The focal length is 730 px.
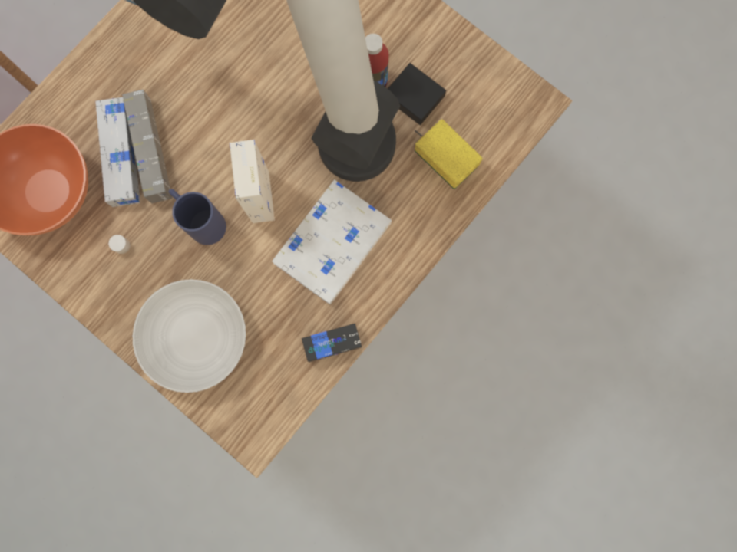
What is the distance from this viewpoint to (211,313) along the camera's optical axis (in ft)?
4.119

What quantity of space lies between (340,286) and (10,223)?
57.3cm

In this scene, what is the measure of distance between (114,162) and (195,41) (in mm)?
275

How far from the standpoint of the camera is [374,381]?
1999 mm

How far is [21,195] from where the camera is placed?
4.226 ft

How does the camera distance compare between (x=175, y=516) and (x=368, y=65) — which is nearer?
(x=368, y=65)

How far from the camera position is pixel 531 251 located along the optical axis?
2.056 m

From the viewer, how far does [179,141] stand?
1.309 meters

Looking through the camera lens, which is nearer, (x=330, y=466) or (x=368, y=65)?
(x=368, y=65)

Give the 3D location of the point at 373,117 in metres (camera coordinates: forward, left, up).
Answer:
(1.131, -0.008, 0.245)

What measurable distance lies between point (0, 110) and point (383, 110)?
57.81 inches

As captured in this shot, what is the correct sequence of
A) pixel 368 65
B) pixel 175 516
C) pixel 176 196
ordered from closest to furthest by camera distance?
pixel 368 65, pixel 176 196, pixel 175 516

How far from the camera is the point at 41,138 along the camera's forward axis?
1266 mm

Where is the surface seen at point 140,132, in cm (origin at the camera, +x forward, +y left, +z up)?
(126.4, 39.3, 24.9)

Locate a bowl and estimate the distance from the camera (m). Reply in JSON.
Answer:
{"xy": [39, 179], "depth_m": 1.294}

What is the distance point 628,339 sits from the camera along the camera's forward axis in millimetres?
2017

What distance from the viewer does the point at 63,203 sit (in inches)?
50.68

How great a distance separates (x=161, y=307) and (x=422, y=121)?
1.832 ft
